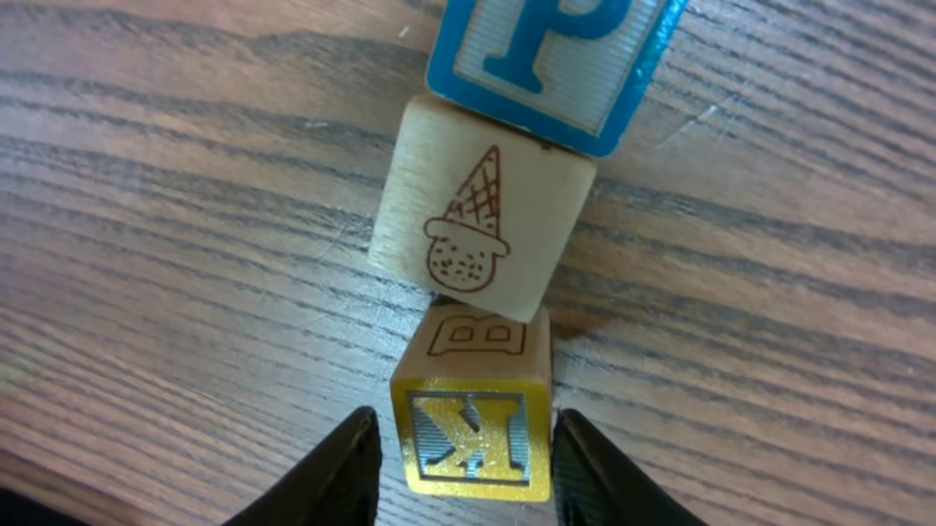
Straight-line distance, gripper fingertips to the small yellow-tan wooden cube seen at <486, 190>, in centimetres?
Around 5.1 centimetres, I'd say.
